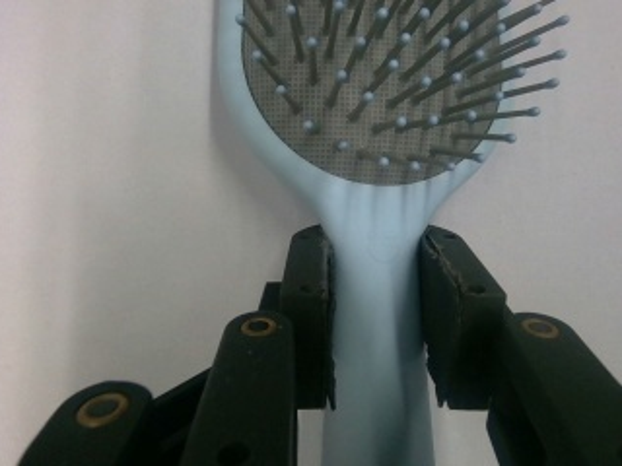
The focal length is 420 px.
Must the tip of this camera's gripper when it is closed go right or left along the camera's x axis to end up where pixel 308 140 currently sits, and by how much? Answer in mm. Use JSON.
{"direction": "left", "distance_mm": 17}

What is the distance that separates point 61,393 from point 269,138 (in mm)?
93

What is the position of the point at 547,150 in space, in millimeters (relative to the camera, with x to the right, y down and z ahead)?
(66, -23, 113)

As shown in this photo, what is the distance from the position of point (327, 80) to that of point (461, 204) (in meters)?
0.054

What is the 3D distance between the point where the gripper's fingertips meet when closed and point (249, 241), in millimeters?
34

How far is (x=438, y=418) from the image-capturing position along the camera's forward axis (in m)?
0.100

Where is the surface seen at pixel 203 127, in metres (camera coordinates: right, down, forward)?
(-0.030, -0.030, 0.122)

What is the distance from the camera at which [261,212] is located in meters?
0.119

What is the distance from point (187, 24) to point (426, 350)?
4.38 inches

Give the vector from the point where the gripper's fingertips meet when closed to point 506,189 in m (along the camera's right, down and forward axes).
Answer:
(0.037, -0.020, 0.000)

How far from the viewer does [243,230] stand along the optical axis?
11.9cm

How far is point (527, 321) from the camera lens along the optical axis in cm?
6.7

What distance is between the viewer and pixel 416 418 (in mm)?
77

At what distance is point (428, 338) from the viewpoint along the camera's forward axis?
0.078 meters

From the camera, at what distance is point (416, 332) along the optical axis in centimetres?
8.0

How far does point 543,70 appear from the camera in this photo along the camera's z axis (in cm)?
11.5

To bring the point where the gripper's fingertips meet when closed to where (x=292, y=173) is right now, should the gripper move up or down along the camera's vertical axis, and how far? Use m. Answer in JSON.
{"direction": "up", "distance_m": 0.020}

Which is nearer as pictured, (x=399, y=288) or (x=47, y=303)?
(x=399, y=288)

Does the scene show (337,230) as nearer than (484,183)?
Yes

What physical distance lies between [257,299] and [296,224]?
2.3 centimetres

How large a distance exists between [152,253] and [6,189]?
0.047 meters

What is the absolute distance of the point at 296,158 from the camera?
0.284 feet

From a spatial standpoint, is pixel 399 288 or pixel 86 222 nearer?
pixel 399 288

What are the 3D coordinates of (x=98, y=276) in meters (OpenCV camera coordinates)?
(-0.059, 0.012, 0.121)

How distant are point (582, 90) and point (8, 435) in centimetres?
18.5
